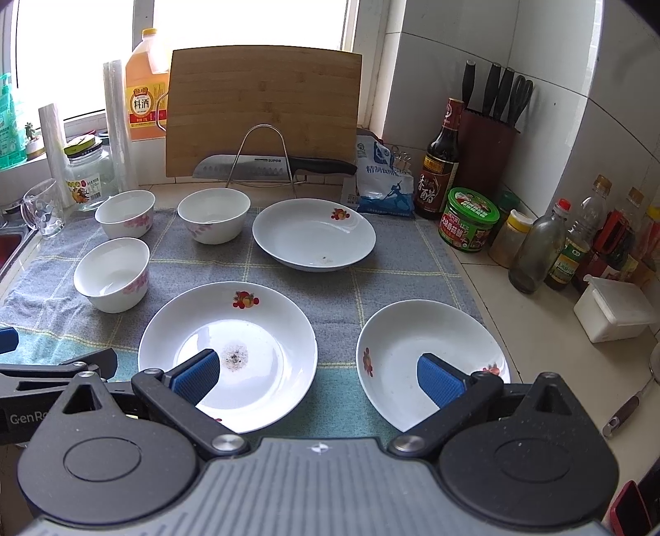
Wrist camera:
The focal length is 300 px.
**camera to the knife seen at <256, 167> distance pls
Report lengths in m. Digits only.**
0.515

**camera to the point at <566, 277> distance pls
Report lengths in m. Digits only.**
0.439

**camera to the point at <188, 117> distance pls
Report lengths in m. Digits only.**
0.459

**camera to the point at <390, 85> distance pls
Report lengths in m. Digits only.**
0.506

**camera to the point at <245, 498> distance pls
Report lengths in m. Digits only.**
0.041

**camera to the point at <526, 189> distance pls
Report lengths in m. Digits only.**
0.468

